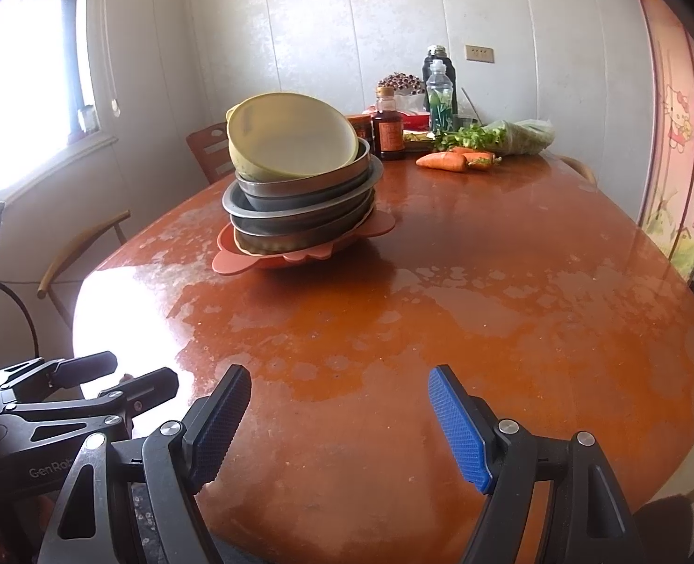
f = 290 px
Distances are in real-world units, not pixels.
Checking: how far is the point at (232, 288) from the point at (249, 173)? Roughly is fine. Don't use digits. one hundred millimetres
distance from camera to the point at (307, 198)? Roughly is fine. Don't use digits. two hundred three millimetres
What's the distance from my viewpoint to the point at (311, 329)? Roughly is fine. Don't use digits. one hundred eighty-nine millimetres
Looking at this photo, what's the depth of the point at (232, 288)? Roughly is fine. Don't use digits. two hundred thirty-eight millimetres
